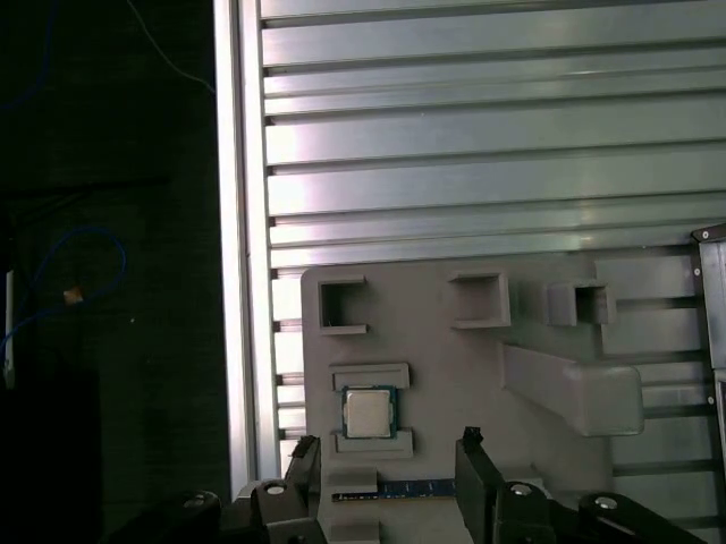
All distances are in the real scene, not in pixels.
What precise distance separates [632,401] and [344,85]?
29.1 cm

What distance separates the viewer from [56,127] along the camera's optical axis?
4.126 feet

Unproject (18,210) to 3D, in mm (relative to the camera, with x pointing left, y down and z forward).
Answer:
(962, -191, 1248)

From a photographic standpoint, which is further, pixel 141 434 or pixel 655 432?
pixel 141 434

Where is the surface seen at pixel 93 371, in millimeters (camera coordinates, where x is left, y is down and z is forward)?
(723, 251, 1202)

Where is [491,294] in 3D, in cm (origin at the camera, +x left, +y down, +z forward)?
(-9.0, 1.1, 31.1)

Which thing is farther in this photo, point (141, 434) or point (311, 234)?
point (141, 434)

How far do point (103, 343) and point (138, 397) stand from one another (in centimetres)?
17.5

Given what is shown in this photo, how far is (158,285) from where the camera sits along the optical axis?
47.81 inches

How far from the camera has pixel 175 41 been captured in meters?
1.260

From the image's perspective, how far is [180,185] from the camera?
1.231m

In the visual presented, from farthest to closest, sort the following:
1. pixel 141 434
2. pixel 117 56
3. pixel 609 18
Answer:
pixel 117 56
pixel 141 434
pixel 609 18

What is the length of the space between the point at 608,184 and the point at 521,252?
8.6cm

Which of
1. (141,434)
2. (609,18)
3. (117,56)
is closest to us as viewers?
(609,18)

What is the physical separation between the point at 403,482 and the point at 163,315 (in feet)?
3.453

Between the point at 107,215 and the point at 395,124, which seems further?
the point at 107,215

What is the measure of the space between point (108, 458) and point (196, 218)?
2.241 ft

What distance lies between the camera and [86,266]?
4.020ft

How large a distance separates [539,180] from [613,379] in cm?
19.6

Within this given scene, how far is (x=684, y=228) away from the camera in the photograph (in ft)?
1.104

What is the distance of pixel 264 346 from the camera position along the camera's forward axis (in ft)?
1.111

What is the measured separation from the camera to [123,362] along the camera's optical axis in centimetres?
120.2

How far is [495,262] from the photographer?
338 millimetres
